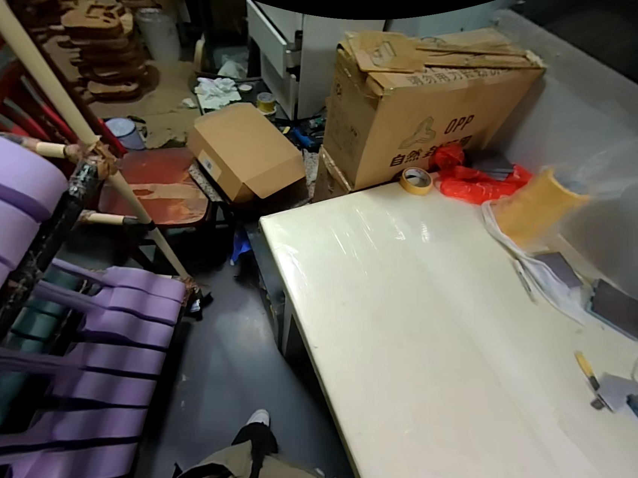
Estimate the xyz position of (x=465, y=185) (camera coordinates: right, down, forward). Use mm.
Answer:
(432, -157, 811)

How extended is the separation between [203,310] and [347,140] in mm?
995

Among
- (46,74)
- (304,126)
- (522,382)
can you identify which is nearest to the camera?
(46,74)

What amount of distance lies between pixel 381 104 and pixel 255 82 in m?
1.192

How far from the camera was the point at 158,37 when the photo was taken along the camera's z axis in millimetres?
1983

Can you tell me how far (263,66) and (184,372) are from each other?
143.0cm

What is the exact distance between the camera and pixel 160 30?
1952 mm

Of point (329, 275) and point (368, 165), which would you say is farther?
point (368, 165)

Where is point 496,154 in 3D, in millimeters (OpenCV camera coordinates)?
(575, -275, 891)

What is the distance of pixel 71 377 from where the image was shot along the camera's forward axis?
2.380 ft

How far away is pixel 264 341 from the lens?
1222 millimetres

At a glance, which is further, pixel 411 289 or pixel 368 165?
pixel 368 165

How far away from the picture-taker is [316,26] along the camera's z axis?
1.031m

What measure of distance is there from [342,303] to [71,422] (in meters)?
0.746

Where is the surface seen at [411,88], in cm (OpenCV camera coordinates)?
(19.4, -31.6, 57.9)

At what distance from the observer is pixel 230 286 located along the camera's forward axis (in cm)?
133.0

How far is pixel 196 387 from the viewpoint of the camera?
1101mm

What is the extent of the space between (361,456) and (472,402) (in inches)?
9.10

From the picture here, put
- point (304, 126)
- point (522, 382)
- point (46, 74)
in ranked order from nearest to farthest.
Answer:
point (46, 74) → point (522, 382) → point (304, 126)

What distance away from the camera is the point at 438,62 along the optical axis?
0.642 meters

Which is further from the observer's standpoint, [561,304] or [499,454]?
[561,304]

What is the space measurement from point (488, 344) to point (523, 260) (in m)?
0.265

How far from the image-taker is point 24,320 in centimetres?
85.9
